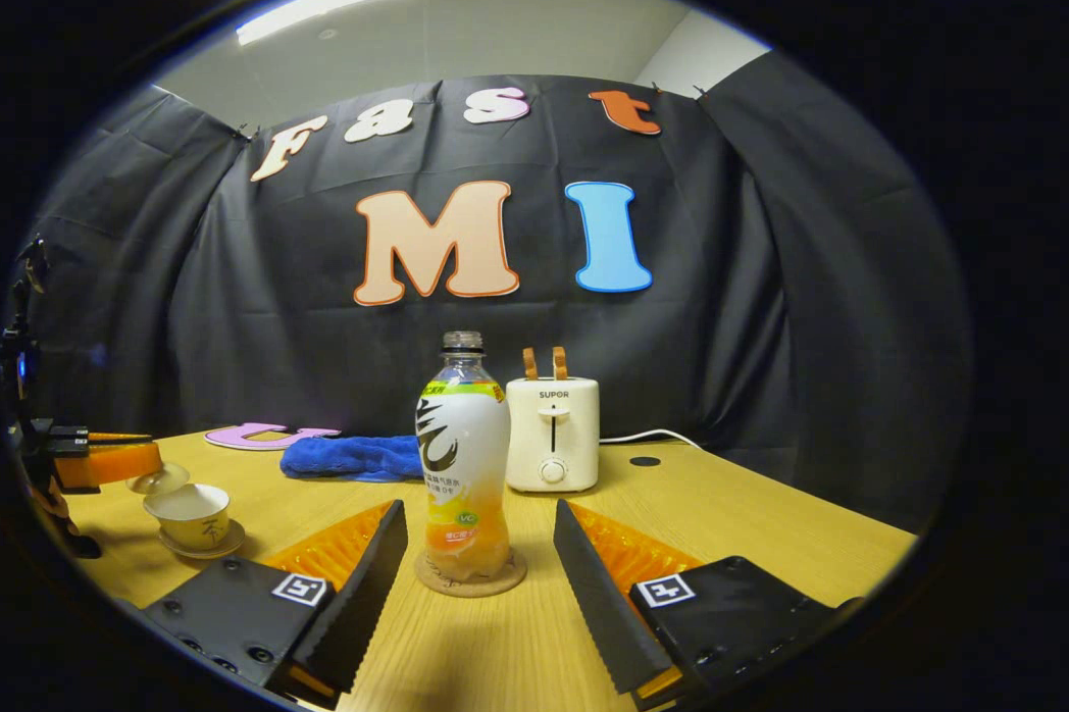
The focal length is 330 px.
For the bottle, the width is 5.4 cm.
As the crow flies, the bottle at x=463, y=417 to the cork-like coaster at x=481, y=586 is 15.9 cm.
The distance between the camera and the saucer at x=237, y=535 comes out to 19.7 cm.
